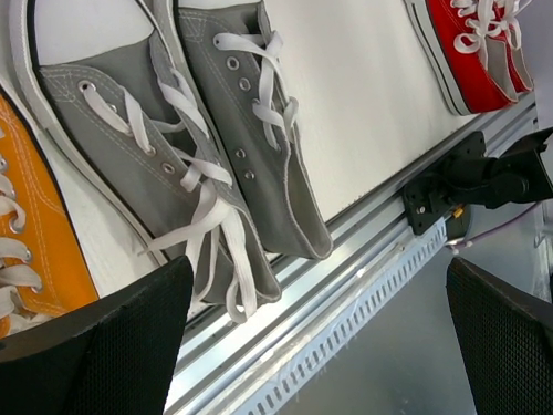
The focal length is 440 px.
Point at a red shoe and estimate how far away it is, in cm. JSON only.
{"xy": [451, 7], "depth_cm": 50.1}
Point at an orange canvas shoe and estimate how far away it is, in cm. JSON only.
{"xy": [31, 272], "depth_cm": 21.6}
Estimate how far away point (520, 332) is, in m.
0.090
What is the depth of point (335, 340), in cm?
47.5
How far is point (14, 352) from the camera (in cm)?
7.0
